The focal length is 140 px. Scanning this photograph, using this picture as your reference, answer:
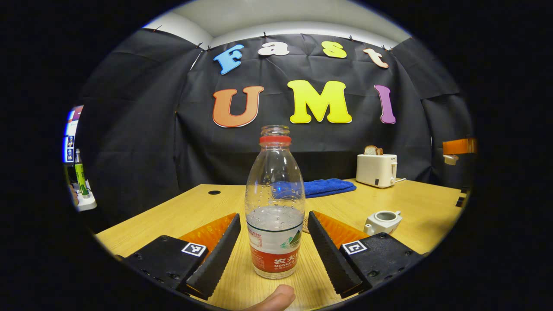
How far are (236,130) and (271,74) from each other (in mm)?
424

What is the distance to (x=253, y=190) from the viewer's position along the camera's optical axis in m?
0.104

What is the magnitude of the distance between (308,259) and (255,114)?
0.659 meters

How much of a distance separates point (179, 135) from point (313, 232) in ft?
2.590

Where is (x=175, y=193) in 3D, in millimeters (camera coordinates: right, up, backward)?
(-536, -219, -565)

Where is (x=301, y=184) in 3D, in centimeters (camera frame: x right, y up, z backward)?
(2.1, -2.5, -11.0)

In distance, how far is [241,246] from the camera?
0.577ft

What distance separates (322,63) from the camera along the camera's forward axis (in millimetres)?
631

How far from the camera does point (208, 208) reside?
0.330 m

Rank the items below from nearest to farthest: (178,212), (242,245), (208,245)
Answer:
(208,245)
(242,245)
(178,212)

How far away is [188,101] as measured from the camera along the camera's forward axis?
622mm

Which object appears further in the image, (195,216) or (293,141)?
(293,141)

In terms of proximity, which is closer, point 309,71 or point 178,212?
point 178,212

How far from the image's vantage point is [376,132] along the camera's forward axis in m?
0.603

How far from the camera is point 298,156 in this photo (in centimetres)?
61.8

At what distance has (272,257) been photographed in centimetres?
9.3

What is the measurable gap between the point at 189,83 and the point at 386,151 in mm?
1310

